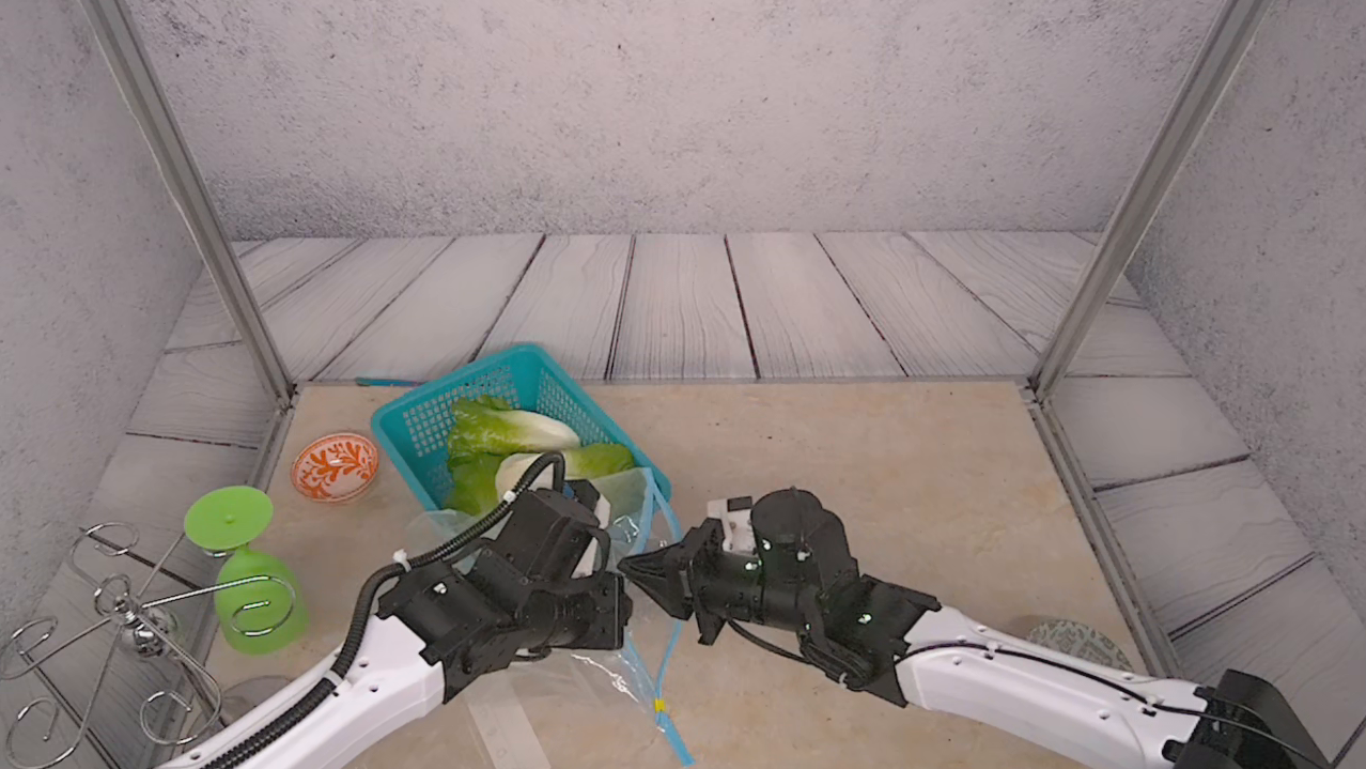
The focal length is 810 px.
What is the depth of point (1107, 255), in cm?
107.5
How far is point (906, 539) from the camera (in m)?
1.05
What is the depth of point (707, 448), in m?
1.17
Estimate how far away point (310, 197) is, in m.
1.03
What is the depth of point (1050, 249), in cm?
109.6
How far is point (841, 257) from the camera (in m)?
1.12
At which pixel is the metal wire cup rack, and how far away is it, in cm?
(142, 619), 65.0 cm
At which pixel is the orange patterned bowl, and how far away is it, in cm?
(338, 465), 111.1 cm
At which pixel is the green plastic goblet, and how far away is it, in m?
(261, 606), 0.680 m
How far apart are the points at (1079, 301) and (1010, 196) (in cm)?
21.5
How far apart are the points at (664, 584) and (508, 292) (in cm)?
59.1
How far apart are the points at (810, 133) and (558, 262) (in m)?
0.37
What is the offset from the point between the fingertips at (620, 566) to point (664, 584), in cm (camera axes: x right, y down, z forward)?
3.8, 0.6, -6.7
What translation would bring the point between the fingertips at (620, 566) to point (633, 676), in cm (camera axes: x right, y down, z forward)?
1.2, 10.5, -0.3
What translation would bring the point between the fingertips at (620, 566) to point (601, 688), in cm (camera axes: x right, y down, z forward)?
-1.8, 11.7, 0.2
